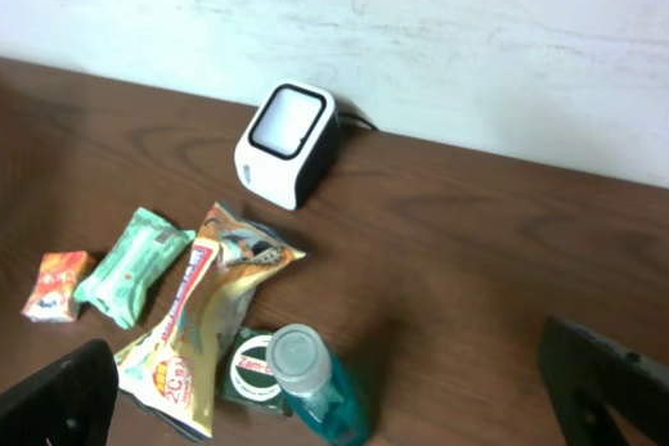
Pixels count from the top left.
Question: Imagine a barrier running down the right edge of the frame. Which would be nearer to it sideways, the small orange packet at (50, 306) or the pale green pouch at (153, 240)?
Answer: the pale green pouch

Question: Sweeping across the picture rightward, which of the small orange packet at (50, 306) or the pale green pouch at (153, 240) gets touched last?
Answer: the pale green pouch

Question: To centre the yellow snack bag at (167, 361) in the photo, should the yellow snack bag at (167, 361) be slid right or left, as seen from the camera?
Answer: right

